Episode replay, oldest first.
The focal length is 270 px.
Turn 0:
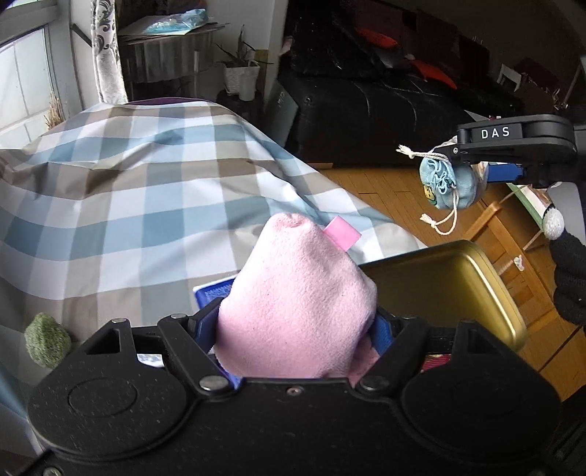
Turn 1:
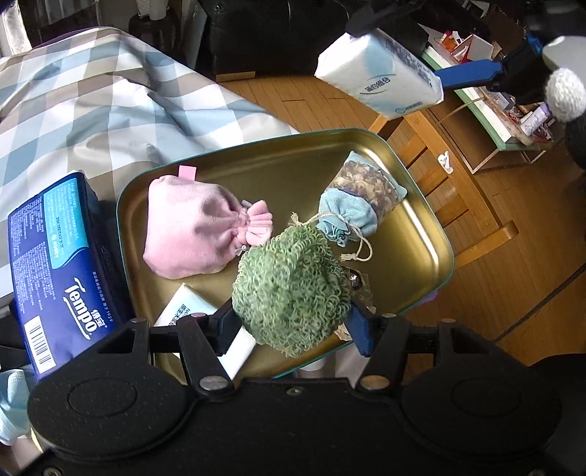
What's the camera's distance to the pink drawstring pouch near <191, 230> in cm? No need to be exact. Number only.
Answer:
20
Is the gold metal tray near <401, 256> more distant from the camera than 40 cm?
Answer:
no
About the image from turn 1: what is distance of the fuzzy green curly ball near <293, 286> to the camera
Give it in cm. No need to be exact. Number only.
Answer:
11
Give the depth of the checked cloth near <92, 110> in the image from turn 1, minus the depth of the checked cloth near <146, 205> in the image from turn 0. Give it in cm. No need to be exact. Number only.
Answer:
-11
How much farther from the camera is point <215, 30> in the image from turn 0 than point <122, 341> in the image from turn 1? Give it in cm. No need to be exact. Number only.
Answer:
57
